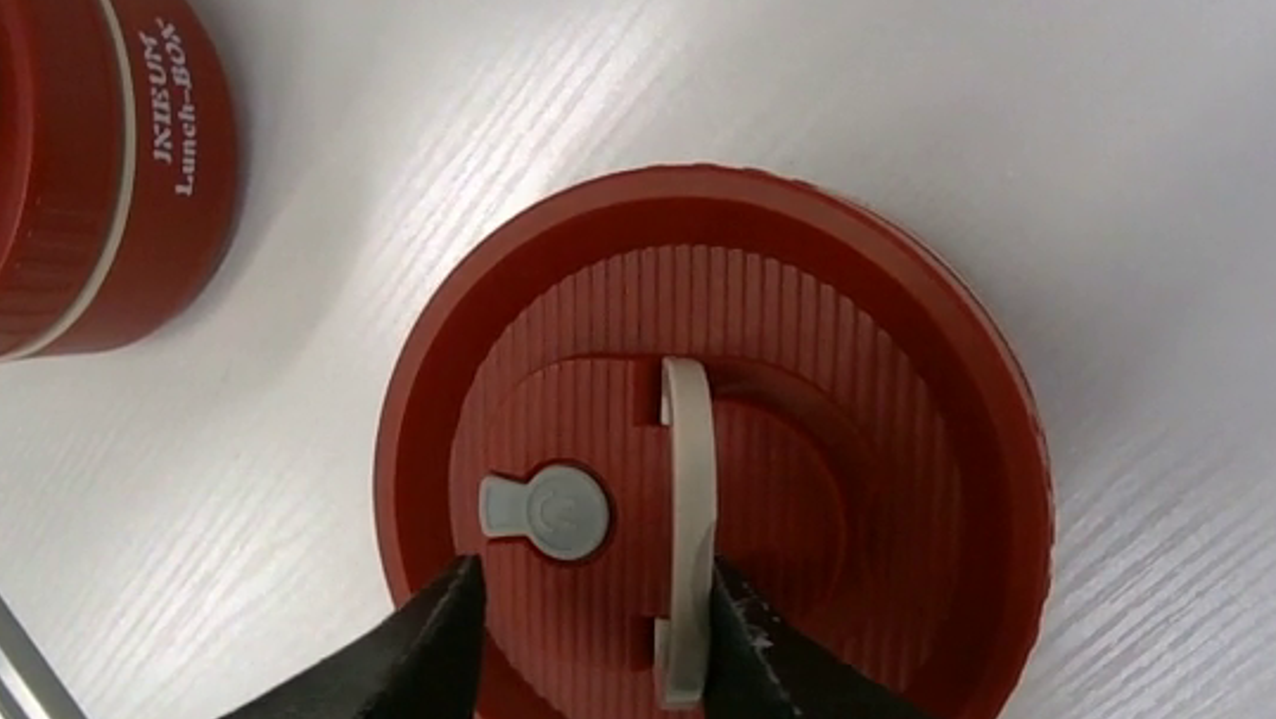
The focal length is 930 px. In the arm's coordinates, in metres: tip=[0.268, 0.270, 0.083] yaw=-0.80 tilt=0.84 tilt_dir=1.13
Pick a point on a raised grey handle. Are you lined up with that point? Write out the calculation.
Raised grey handle: pixel (681, 508)
Going straight down, the gripper lands at: (607, 558)
Gap right in the image ≈ 0.018 m
Gap up in the image ≈ 0.012 m
Image right, in the arm's axes = (cos(yaw), sin(yaw)) = (cos(-0.80), sin(-0.80)) = (0.697, -0.717)
Image up, in the arm's axes = (-sin(yaw), cos(yaw)) = (0.717, 0.697)
Move = gap right × image right + gap up × image up = 0.018 × (0.697, -0.717) + 0.012 × (0.717, 0.697) = (0.021, -0.005) m
New position = tip + move = (0.268, 0.270) + (0.021, -0.005) = (0.289, 0.265) m
Length of the move = √(0.021² + (-0.005)²) = 0.022 m
Lined up (within 0.02 m)? 0.022 ≥ 0.02, so no
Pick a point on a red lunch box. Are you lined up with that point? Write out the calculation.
Red lunch box: pixel (895, 414)
Going straight down, the gripper lands at: (607, 558)
Gap right in the image ≈ 0.046 m
Gap up in the image ≈ 0.025 m
Image right, in the arm's axes = (cos(yaw), sin(yaw)) = (cos(-0.80), sin(-0.80)) = (0.697, -0.717)
Image up, in the arm's axes = (-sin(yaw), cos(yaw)) = (0.717, 0.697)
Move = gap right × image right + gap up × image up = 0.046 × (0.697, -0.717) + 0.025 × (0.717, 0.697) = (0.050, -0.016) m
New position = tip + move = (0.268, 0.270) + (0.050, -0.016) = (0.318, 0.254) m
Length of the move = √(0.050² + (-0.016)²) = 0.052 m
Lined up (within 0.02 m)? 0.052 ≥ 0.02, so no
